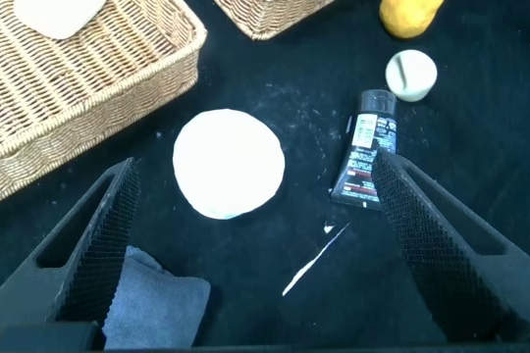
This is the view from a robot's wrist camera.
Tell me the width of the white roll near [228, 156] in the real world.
~0.105 meters
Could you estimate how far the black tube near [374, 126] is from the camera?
~0.337 meters
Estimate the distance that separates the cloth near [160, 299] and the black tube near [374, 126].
~0.272 meters
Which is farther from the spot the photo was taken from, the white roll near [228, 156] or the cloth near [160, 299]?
the white roll
